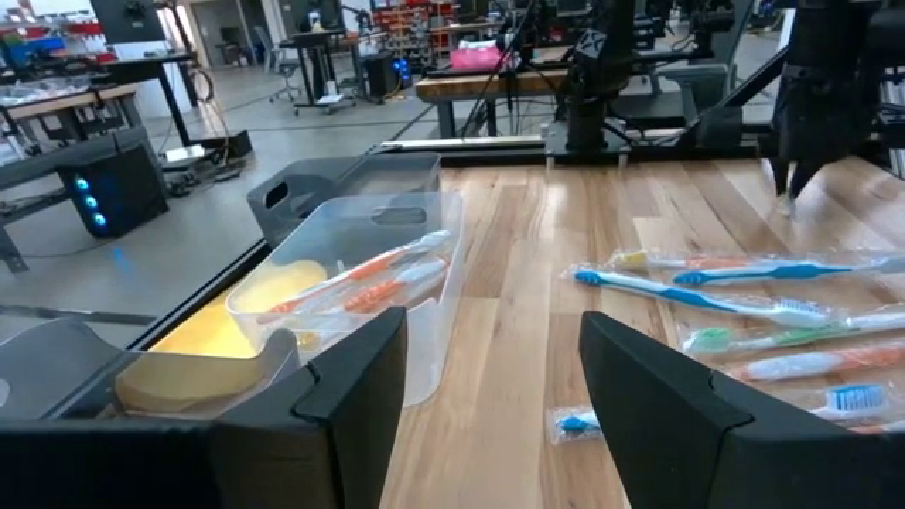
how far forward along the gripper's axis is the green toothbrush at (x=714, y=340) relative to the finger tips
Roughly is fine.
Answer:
7 in
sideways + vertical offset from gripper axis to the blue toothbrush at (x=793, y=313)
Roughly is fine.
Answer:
right: 9 in; down: 4 in
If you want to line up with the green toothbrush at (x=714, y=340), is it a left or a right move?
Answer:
right
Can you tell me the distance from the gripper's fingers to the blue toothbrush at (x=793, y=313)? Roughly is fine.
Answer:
13 in
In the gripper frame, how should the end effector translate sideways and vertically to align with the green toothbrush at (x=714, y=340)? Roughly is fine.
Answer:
right: 7 in; down: 4 in
